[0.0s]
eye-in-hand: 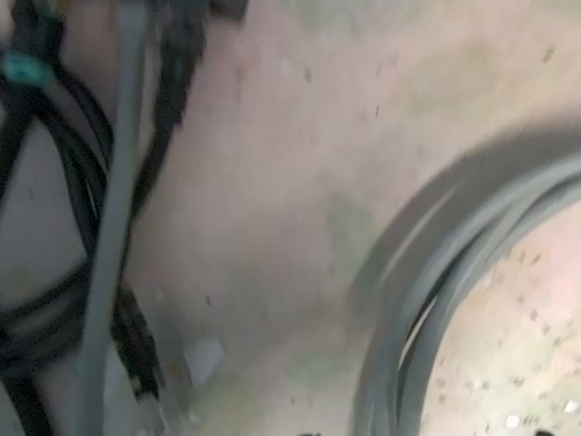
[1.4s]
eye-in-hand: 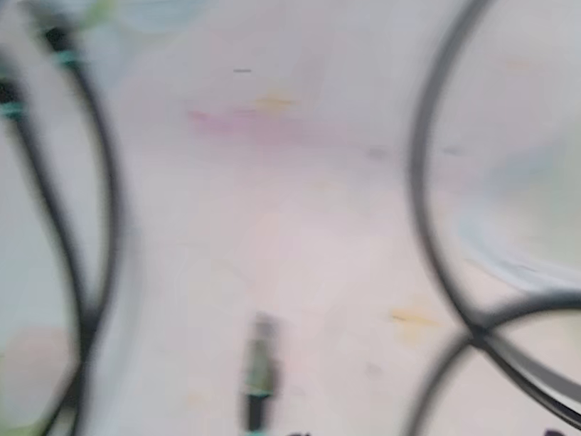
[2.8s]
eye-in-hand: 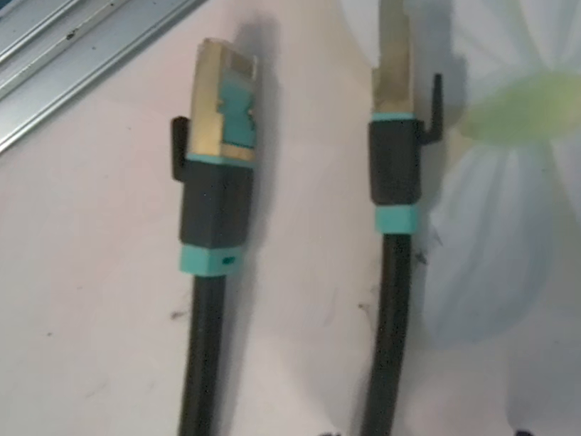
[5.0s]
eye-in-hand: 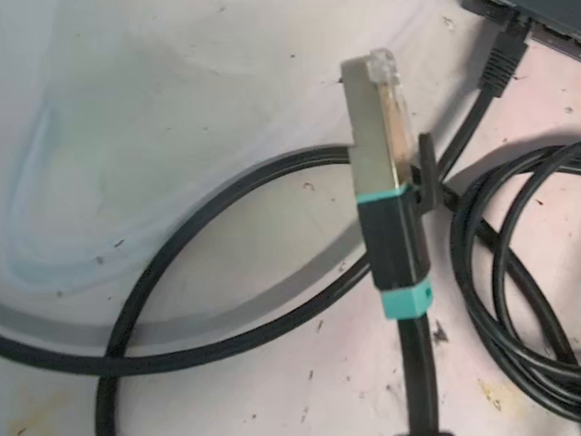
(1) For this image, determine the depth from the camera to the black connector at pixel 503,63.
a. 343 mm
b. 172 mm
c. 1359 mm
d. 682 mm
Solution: b
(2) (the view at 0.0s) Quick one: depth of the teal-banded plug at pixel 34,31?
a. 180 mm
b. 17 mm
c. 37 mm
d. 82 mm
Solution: a
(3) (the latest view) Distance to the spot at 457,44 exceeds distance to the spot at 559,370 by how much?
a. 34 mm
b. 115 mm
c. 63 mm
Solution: a
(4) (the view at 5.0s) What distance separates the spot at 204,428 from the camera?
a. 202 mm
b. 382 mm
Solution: a
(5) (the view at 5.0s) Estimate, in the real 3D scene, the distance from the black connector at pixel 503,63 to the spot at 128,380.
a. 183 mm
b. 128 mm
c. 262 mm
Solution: a
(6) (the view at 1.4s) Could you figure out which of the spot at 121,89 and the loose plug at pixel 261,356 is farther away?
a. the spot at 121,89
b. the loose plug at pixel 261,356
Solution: a
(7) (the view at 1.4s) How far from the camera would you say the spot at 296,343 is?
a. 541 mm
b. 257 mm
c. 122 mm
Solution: b
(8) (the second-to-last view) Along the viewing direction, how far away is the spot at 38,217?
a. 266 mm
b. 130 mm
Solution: b
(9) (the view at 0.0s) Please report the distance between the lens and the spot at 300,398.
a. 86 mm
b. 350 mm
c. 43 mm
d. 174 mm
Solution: d
